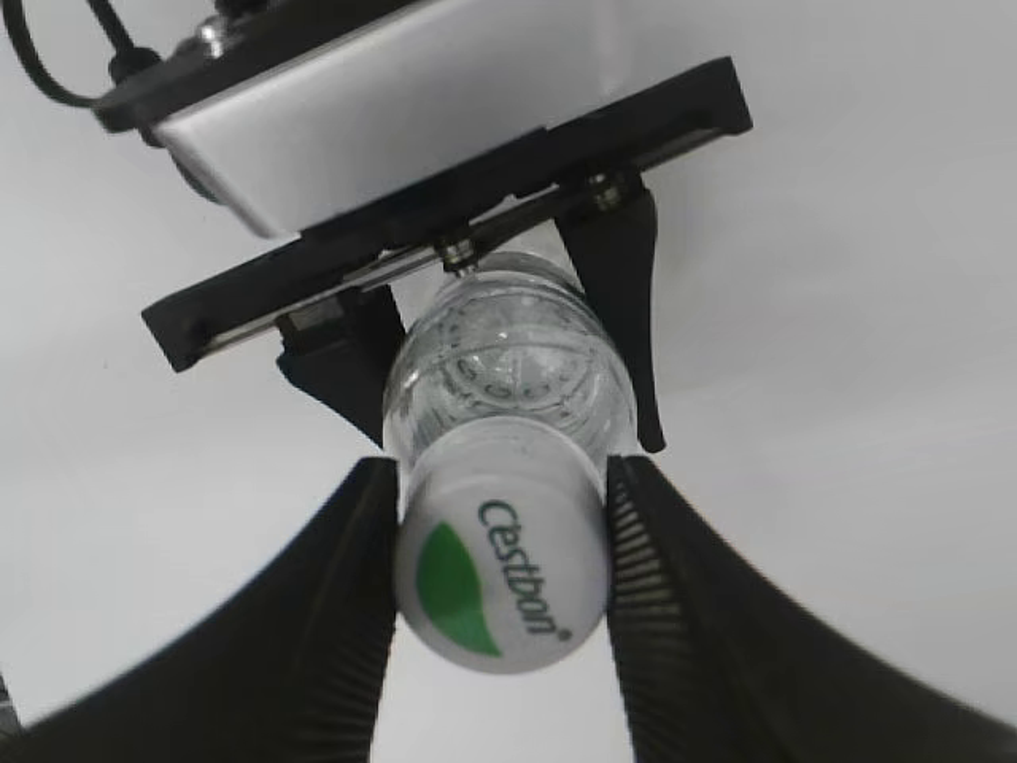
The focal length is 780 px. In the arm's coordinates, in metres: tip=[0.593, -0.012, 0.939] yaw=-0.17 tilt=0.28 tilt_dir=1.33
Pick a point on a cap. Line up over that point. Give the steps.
Cap: at (501, 574)
Where the gripper would land: (504, 515)
Offset right in the image ~ -0.001 m
Offset up in the image ~ -0.002 m
Image right, in the arm's axes = (cos(yaw), sin(yaw)) = (cos(-0.17), sin(-0.17)) = (0.986, -0.169)
Image up, in the arm's axes = (-sin(yaw), cos(yaw)) = (0.169, 0.986)
Move = offset right * image right + offset up * image up = -0.001 * (0.986, -0.169) + (-0.002) * (0.169, 0.986) = (-0.001, -0.002) m
Goal = tip + move = (0.593, -0.012) + (-0.001, -0.002) = (0.592, -0.014) m
Distance to move = sqrt((-0.001)**2 + (-0.002)**2) = 0.002 m
Lined up before the move (within 0.02 m)? 0.002 < 0.02, so yes
